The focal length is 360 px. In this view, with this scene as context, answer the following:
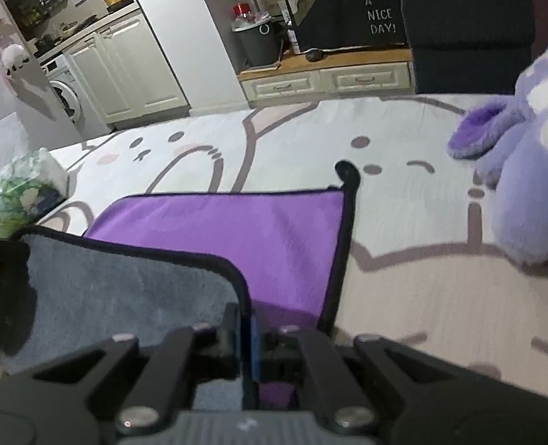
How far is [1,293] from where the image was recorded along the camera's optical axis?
0.773ft

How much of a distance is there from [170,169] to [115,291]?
239mm

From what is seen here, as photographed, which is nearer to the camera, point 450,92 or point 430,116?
point 430,116

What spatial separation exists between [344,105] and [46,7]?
3.328 m

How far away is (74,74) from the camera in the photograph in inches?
89.72

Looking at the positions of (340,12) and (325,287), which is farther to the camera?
(340,12)

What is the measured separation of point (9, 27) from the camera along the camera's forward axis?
813mm

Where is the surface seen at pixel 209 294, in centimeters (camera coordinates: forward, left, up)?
(17.1, 3.1, -3.5)

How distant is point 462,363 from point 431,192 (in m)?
0.138

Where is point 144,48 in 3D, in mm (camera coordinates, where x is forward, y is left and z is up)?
(2016, 803, 1120)

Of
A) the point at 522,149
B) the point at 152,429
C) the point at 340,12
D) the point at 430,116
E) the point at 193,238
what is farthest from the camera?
the point at 340,12

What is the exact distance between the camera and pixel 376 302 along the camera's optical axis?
0.215m

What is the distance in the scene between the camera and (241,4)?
73.48 inches

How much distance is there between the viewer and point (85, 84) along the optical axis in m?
2.361

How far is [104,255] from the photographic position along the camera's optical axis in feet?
0.674

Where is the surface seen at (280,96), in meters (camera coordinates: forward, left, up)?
(2.013, -0.046, 0.729)

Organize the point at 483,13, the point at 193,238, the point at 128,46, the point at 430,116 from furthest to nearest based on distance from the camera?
the point at 128,46, the point at 483,13, the point at 430,116, the point at 193,238

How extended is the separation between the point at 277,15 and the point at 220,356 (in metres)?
2.185

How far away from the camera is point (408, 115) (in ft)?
1.136

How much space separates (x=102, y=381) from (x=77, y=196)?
0.459 metres

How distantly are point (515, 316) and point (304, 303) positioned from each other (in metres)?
0.135

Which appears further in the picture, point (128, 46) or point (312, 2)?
point (128, 46)

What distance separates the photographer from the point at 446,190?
0.260 meters
